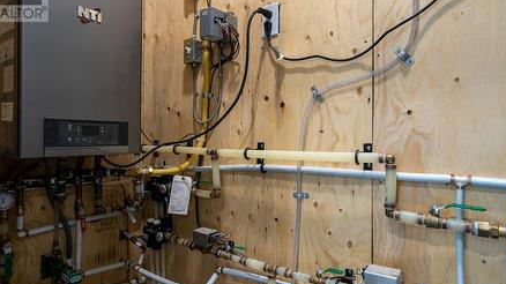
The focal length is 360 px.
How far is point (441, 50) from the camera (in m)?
1.04
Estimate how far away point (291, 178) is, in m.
1.31
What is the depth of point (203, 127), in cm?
157.7
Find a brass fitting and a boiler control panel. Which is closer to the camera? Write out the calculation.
Brass fitting: pixel (489, 230), depth ≈ 92.2 cm
Boiler control panel: pixel (84, 133), depth ≈ 126.9 cm
Comparison: 92.2 < 126.9
Answer: brass fitting
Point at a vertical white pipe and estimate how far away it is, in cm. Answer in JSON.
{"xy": [460, 252], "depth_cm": 99.1}
